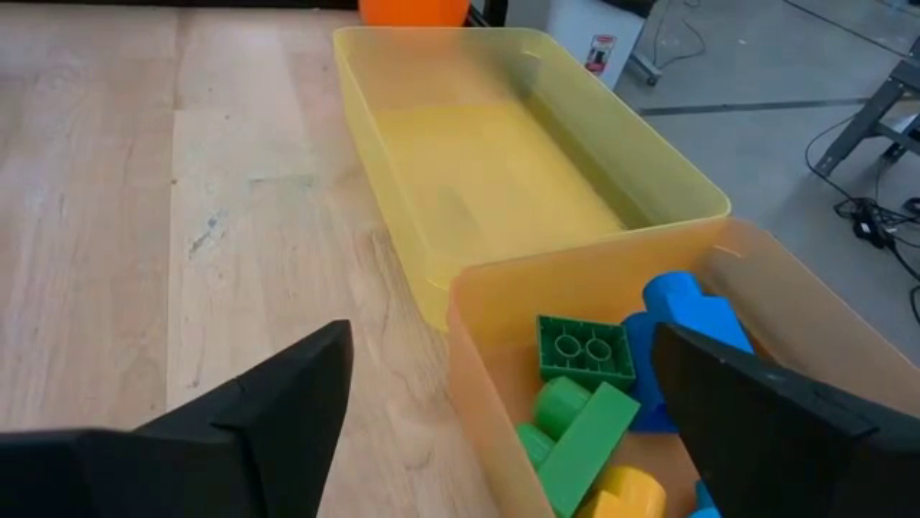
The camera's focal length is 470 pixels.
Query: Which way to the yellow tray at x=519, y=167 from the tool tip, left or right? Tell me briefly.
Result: Pretty sure it's right.
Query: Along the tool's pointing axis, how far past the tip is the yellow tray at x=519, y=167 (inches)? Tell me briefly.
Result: 11.0 inches along the approach axis.
